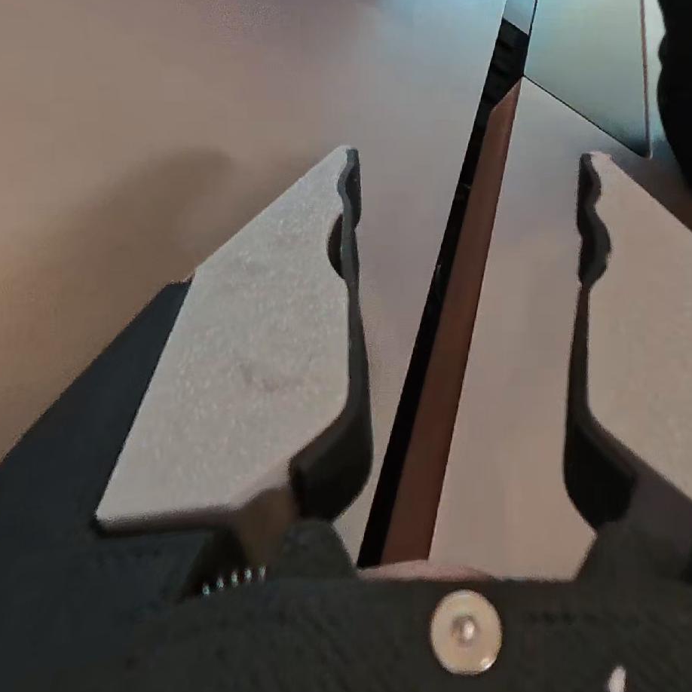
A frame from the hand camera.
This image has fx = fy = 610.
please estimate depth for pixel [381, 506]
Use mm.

Looks like 191 mm.

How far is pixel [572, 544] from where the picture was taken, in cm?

I'd say 20.6 cm.

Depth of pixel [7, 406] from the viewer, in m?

0.161 m.

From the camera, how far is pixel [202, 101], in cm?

I'd estimate 20.8 cm.

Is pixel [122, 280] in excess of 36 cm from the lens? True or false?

false

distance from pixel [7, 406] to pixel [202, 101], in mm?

Around 108 mm, point to point.

